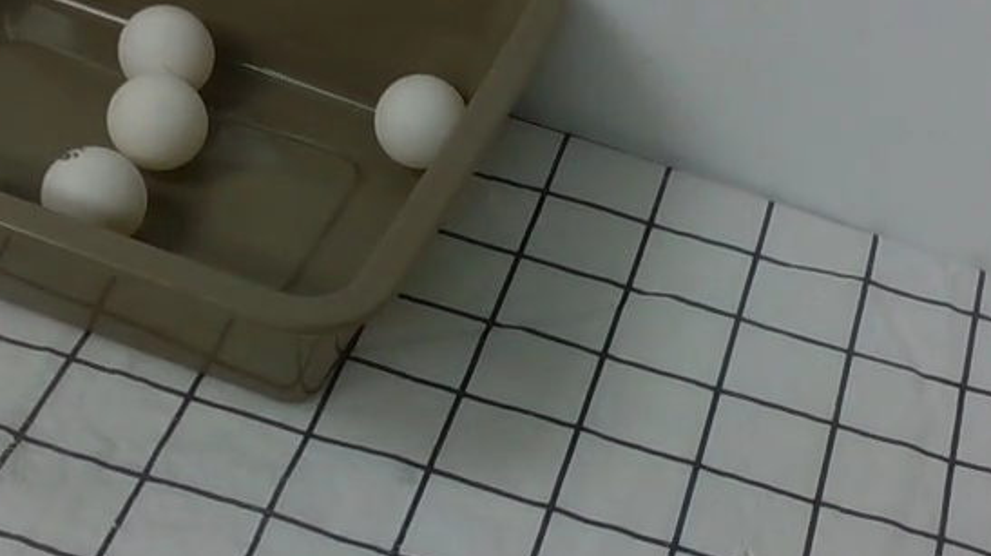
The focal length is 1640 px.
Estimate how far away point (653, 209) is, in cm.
71.5
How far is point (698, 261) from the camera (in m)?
0.697
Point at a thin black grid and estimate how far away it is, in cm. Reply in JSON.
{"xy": [971, 390], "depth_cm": 67.0}
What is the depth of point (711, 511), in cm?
61.7
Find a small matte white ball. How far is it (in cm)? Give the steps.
Pixel: (158, 122)
Endpoints: (107, 122), (207, 122)
Size in the image = 207 − 107 = 100 px
Actual size ≈ 4.0 cm
Distance from the camera = focal length × actual size / size in the image = 1640 × 4.0 / 100 = 65.6 cm
